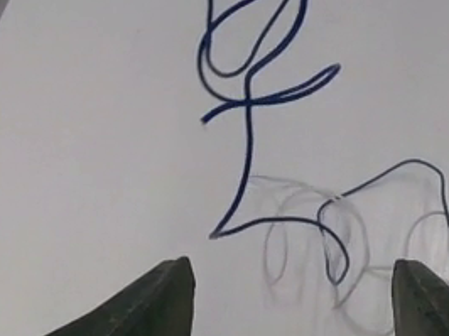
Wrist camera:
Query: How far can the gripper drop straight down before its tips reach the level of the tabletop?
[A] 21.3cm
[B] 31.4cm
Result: A
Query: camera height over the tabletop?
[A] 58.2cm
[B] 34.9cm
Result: B
